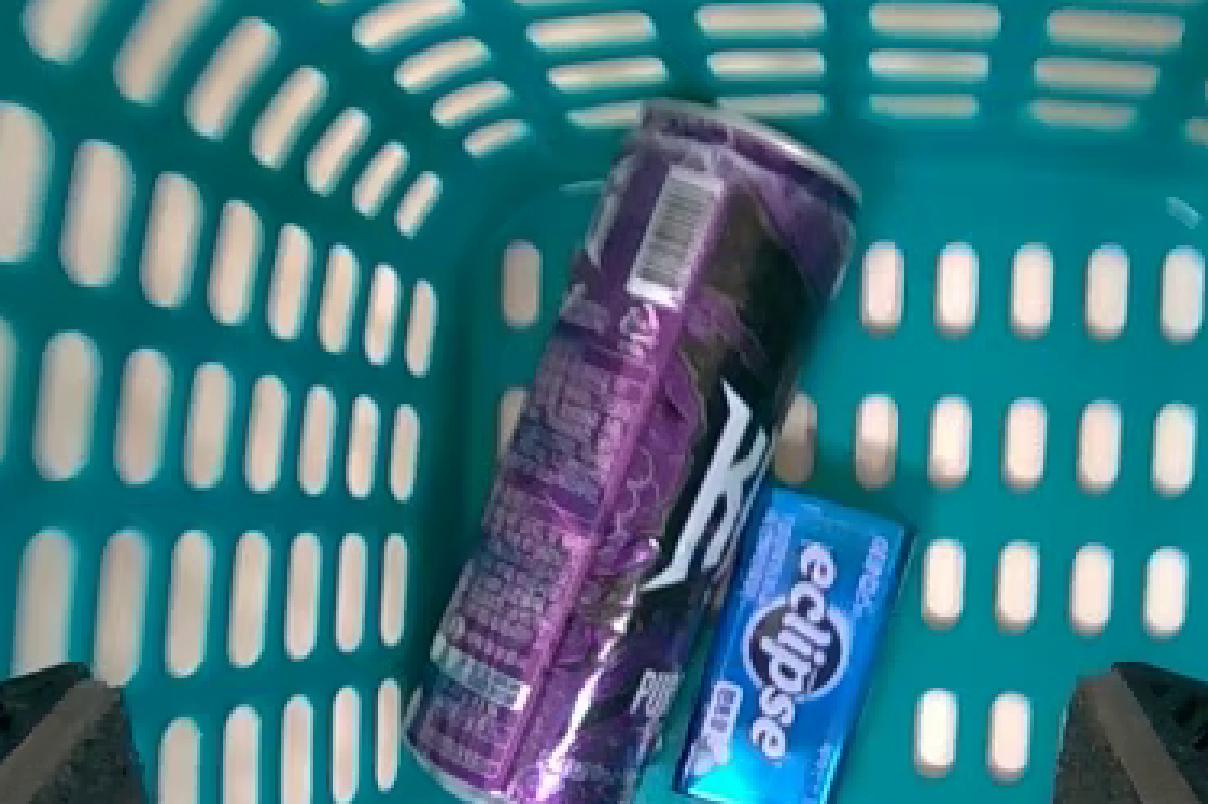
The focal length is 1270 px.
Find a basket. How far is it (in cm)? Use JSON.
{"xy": [124, 188], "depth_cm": 19.7}
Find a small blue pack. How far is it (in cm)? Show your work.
Pixel: (822, 563)
Endpoints: (718, 636), (866, 682)
Span in the image = sqrt((866 - 718)^2 + (682 - 636)^2) = 155 px
True span: about 3.6 cm
Depth = focal length * true span / span in the image = 1270 * 3.6 / 155 = 29.5 cm
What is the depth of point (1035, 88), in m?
0.266
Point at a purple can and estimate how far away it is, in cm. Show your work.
Pixel: (712, 256)
Endpoints: (518, 425), (744, 512)
Span in the image = sqrt((744 - 518)^2 + (512 - 425)^2) = 242 px
True span: about 5.2 cm
Depth = focal length * true span / span in the image = 1270 * 5.2 / 242 = 27.3 cm
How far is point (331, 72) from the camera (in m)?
0.236
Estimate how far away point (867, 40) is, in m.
0.253
